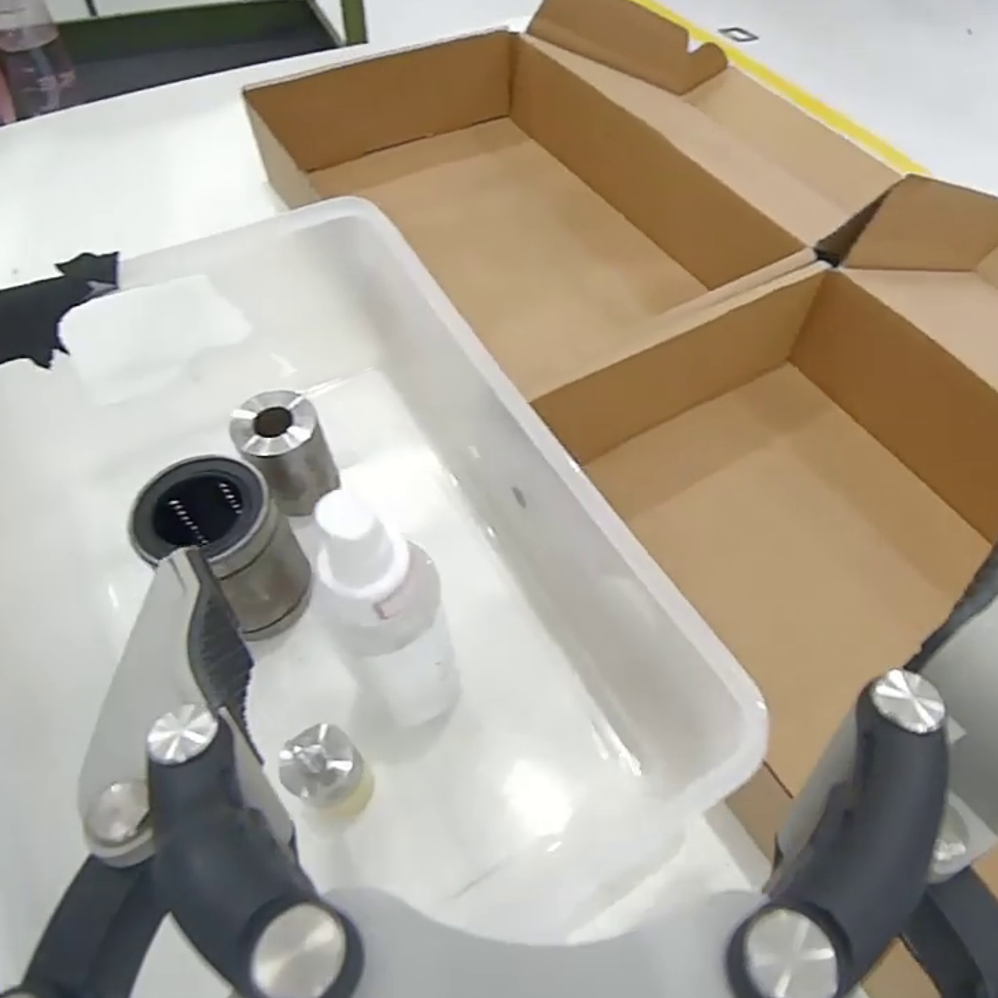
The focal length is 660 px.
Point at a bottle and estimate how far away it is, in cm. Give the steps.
Location: (374, 581)
Edges: (327, 617), (440, 594)
Apparent size = sqrt((440 - 327)^2 + (617 - 594)^2) = 115 px
Actual size ≈ 3.3 cm
Depth = focal length * actual size / apparent size = 660 * 3.3 / 115 = 18.9 cm
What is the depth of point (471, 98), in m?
0.506
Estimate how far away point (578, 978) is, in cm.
5.7
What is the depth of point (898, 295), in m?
0.355
